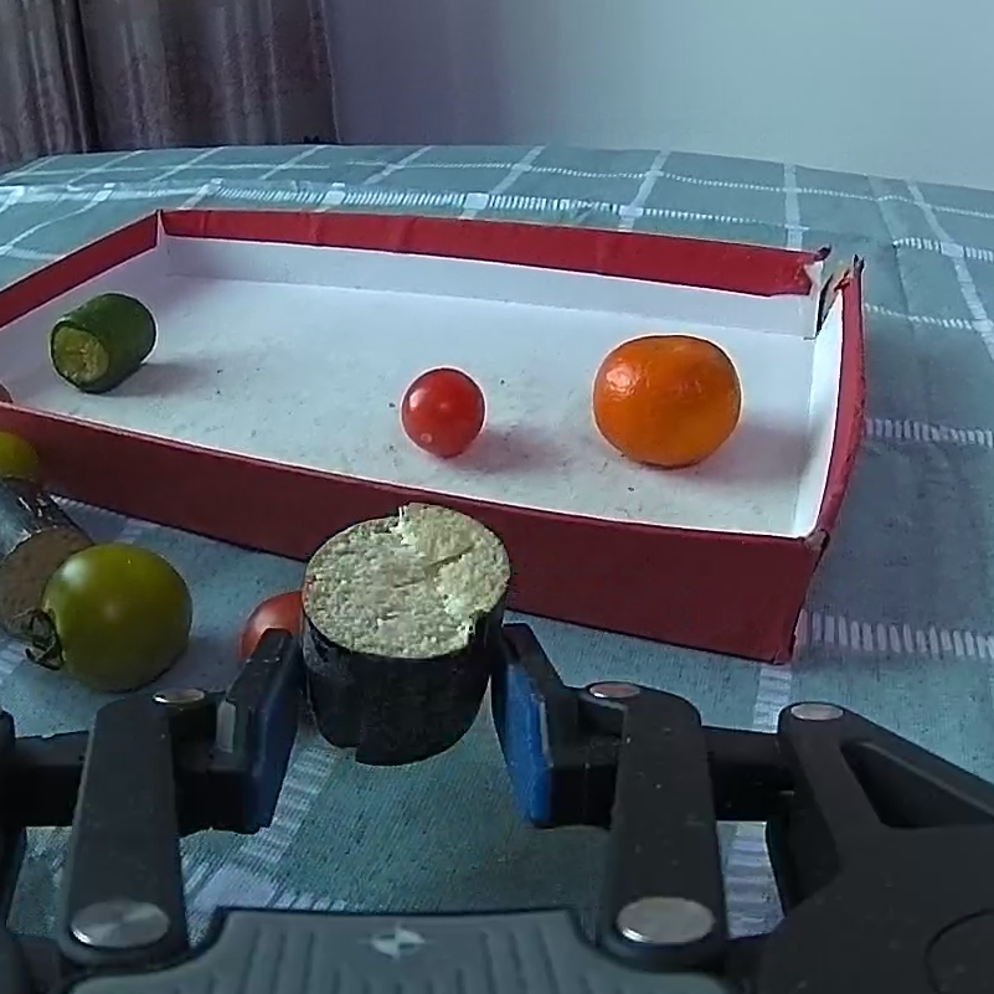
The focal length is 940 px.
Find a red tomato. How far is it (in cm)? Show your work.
Location: (442, 411)
Opposite edges: (420, 446), (467, 376)
Span in the image = √((467 - 420)² + (446 - 376)²) = 84 px
Physical span ≈ 2.6 cm
Depth = focal length × physical span / span in the image = 940 × 2.6 / 84 = 29.1 cm
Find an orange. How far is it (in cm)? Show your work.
Location: (663, 394)
Opposite edges: (592, 401), (740, 401)
Span in the image = 740 - 592 = 148 px
Physical span ≈ 4.4 cm
Depth = focal length × physical span / span in the image = 940 × 4.4 / 148 = 27.9 cm
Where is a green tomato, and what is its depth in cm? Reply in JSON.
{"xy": [118, 601], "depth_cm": 19.9}
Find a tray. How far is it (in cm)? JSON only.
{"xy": [655, 556], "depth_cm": 19.5}
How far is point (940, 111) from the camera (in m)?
0.904
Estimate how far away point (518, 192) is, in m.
0.549
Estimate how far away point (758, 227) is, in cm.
45.4
